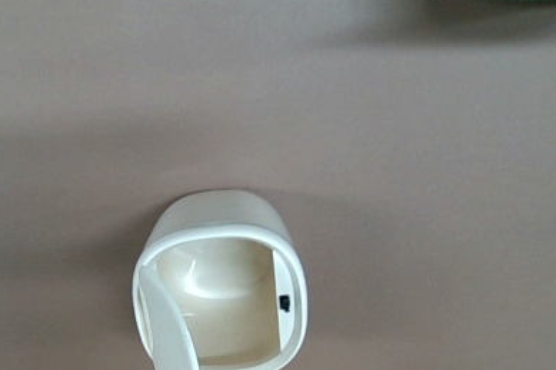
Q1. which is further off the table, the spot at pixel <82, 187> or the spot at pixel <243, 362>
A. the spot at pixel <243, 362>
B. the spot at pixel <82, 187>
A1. A. the spot at pixel <243, 362>

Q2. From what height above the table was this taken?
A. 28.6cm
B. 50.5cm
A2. B. 50.5cm

